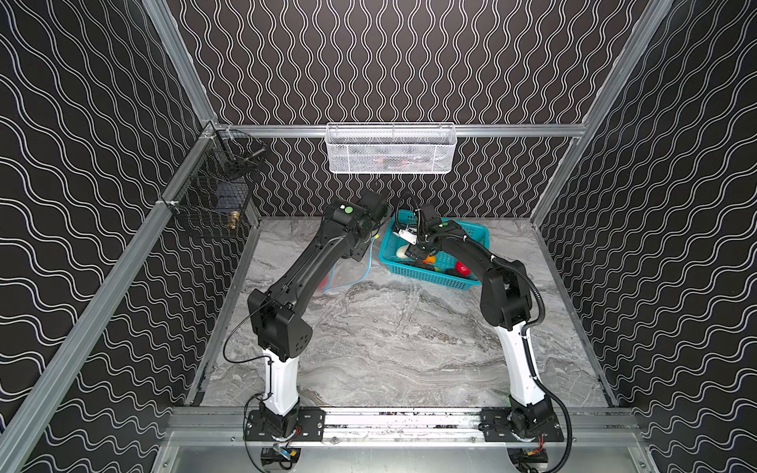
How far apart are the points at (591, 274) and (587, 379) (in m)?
0.316
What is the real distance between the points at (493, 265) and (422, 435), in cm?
47.2
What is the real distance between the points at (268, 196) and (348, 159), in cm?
46.0
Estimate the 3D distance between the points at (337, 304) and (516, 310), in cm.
56.2
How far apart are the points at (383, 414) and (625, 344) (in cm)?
68.2
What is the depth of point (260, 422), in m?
0.760
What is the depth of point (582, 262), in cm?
97.4
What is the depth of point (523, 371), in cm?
64.3
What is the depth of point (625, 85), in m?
0.818
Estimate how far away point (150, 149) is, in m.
0.699
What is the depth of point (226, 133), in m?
0.929
